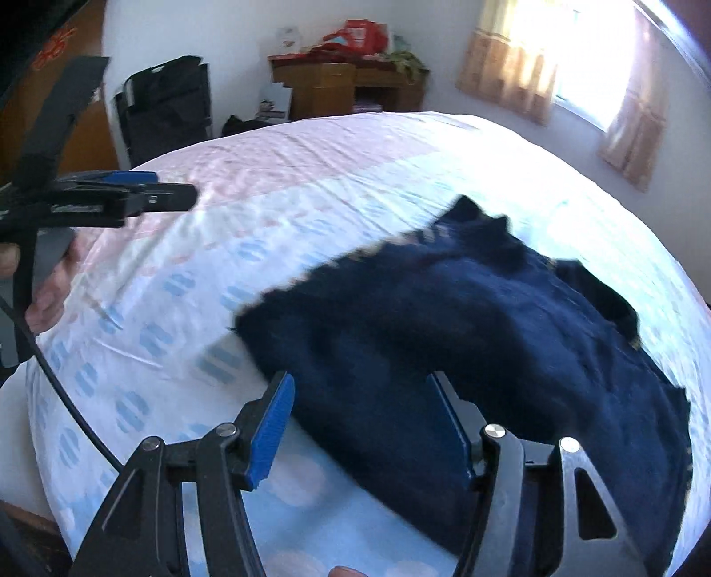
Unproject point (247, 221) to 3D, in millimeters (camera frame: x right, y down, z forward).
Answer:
(-102, -76, 226)

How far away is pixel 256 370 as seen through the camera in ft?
0.477

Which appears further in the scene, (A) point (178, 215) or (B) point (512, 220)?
(B) point (512, 220)

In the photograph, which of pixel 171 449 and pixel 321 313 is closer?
pixel 171 449

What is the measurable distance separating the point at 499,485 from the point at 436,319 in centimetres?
10.2

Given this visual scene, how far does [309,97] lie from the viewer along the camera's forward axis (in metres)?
1.330

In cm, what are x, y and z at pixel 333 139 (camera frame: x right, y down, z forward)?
(-4.4, -28.8, 41.0)

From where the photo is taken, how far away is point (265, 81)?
1.402 meters

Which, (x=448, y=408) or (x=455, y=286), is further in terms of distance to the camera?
(x=455, y=286)

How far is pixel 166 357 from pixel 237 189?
8.21 inches

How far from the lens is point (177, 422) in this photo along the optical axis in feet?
0.386

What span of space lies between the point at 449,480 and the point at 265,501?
0.090 metres

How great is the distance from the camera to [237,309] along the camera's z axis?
168 mm

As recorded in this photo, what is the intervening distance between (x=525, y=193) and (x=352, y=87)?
5.339 feet

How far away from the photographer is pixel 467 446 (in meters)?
0.066

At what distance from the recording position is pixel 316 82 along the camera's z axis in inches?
48.21

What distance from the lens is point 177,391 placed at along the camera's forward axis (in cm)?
12.9

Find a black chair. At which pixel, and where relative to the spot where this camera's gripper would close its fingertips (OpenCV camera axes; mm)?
[169, 116], offset (-1128, -1160, 896)
